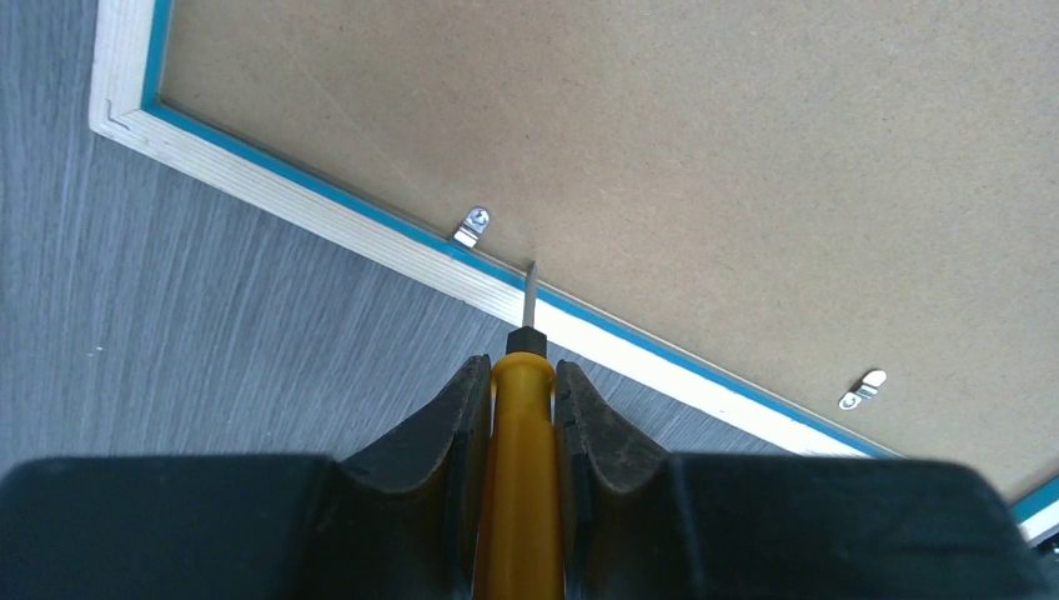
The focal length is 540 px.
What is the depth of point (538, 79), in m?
0.172
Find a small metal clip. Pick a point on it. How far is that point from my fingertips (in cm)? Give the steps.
Where the fingertips would meet: at (520, 368), depth: about 14.9 cm
Small metal clip: at (873, 380), depth: about 23.1 cm
Ahead = object depth - fingertip depth = 23.1 - 14.9 = 8.2 cm
Right of the fingertips: about 15.1 cm
Down from the fingertips: about 1.5 cm
Total distance = sqrt(ahead^2 + right^2 + down^2) = sqrt(8.2^2 + 15.1^2 + 1.5^2) = 17.2 cm
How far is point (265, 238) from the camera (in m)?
0.213
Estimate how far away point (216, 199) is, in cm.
20.6
